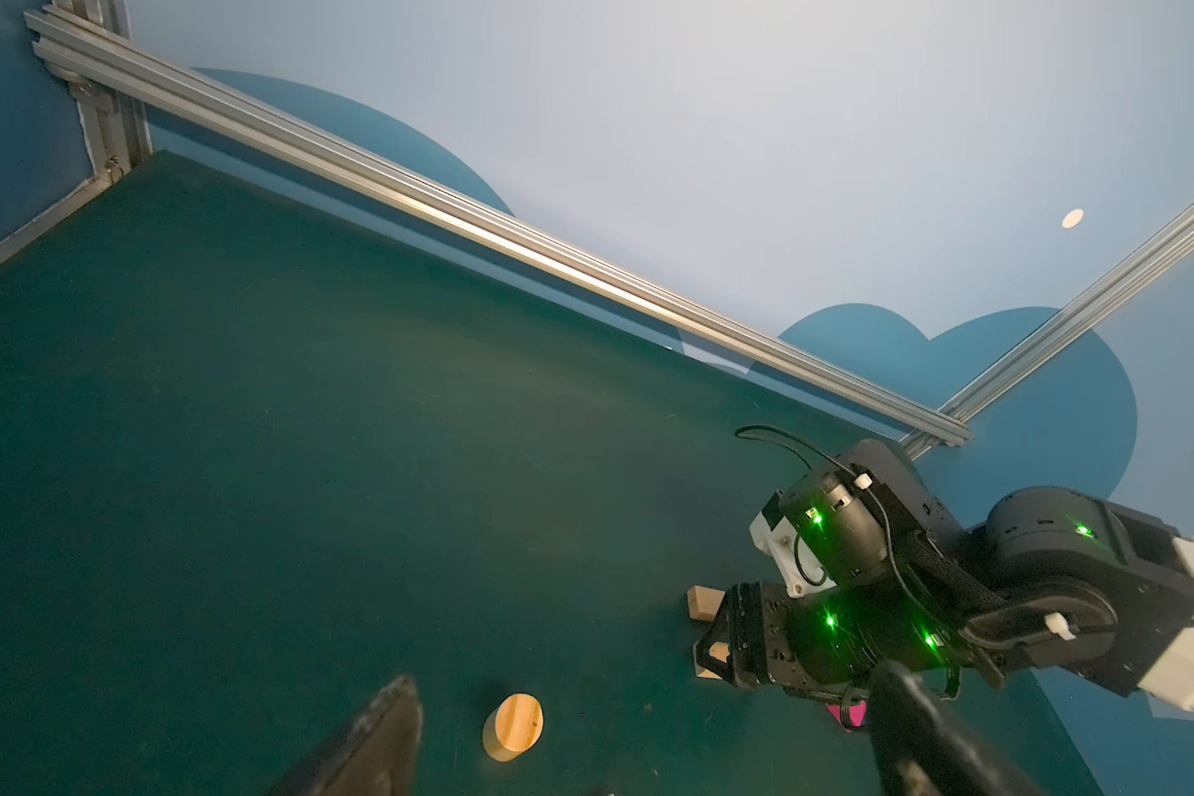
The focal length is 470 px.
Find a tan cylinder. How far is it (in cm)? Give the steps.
Location: (514, 724)
Opposite edges: (495, 709), (531, 746)
Size in pixels = sqrt((531 - 495)^2 + (746 - 709)^2) = 52 px
Real size ≈ 3.0 cm
Depth = focal length * real size / size in pixels = 470 * 3.0 / 52 = 27.1 cm
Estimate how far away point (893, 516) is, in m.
0.245
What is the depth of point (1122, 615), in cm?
19.2
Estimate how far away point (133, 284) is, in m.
0.353
